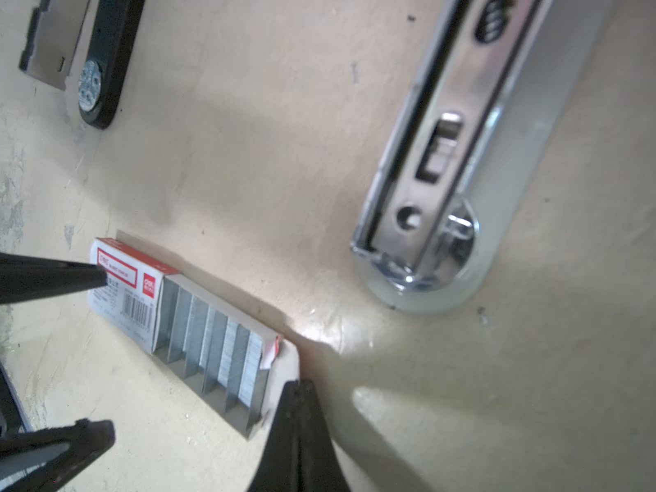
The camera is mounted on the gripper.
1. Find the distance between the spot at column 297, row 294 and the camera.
104 millimeters
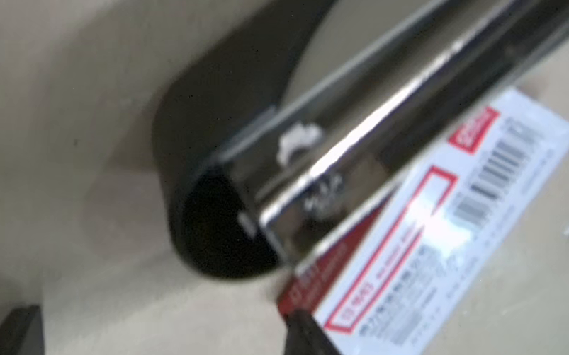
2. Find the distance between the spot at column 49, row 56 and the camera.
72 millimeters
